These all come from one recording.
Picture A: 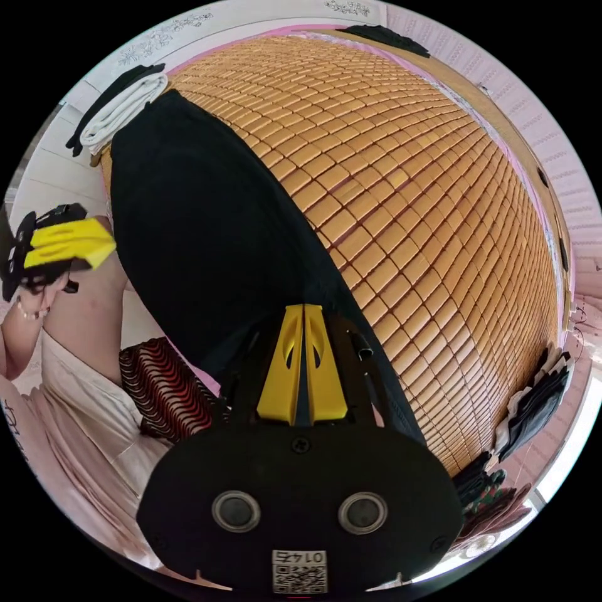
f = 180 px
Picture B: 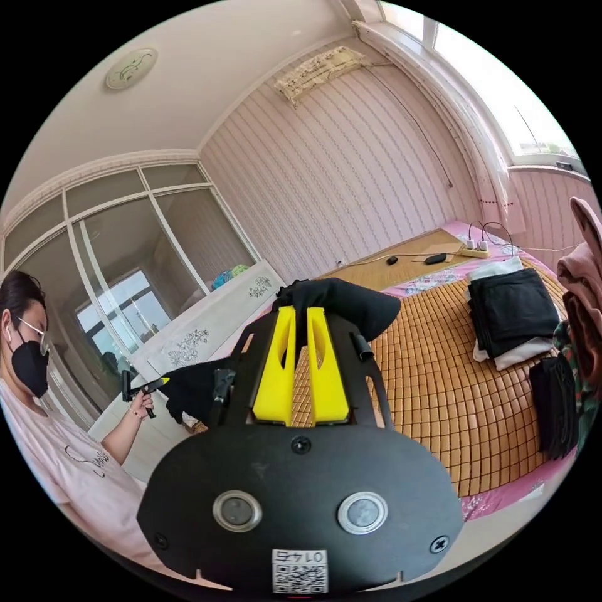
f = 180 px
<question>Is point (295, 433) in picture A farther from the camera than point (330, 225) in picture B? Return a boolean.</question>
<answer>False</answer>
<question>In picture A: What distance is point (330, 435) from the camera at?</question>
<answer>4.7 centimetres</answer>
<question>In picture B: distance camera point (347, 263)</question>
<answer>182.2 centimetres</answer>
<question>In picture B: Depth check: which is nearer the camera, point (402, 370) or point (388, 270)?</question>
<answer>Point (402, 370)</answer>
